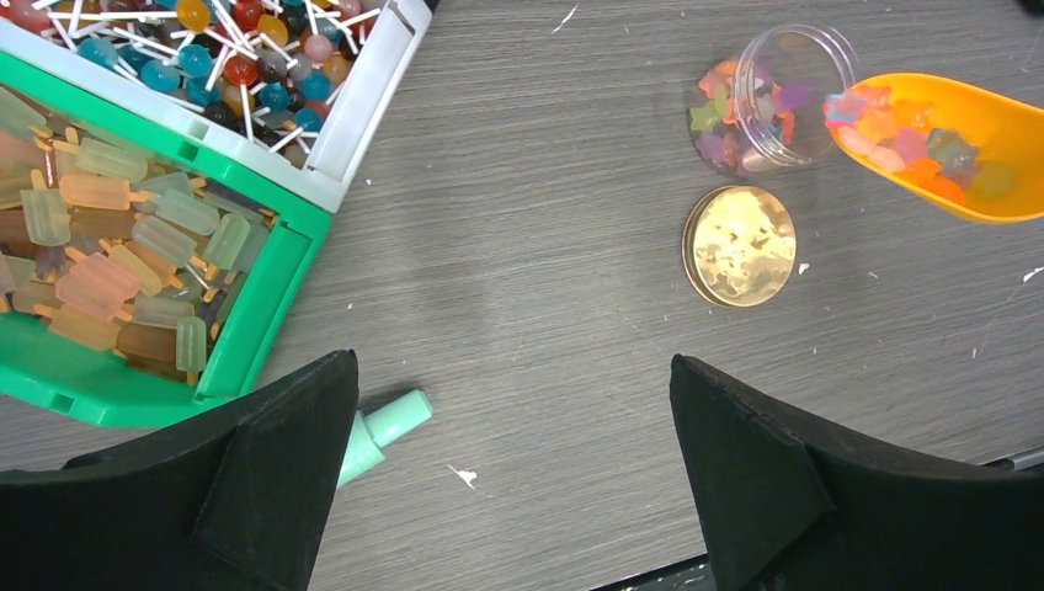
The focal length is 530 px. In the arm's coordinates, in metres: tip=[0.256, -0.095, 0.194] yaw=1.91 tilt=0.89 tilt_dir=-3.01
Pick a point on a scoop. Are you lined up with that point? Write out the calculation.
Scoop: pixel (999, 123)
Spot straight below the gripper: (441, 325)
Gap right in the image ≈ 0.269 m
Gap up in the image ≈ 0.108 m
Image right, in the arm's axes = (cos(yaw), sin(yaw)) = (cos(1.91), sin(1.91)) = (-0.333, 0.943)
Image up, in the arm's axes = (-sin(yaw), cos(yaw)) = (-0.943, -0.333)
Move = gap right * image right + gap up * image up = 0.269 * (-0.333, 0.943) + 0.108 * (-0.943, -0.333) = (-0.191, 0.218) m
Goal = tip + move = (0.256, -0.095) + (-0.191, 0.218) = (0.065, 0.123) m
Length of the move = sqrt((-0.191)^2 + 0.218^2) = 0.290 m
Lined up (within 0.02 m)? 0.290 >= 0.02, so no
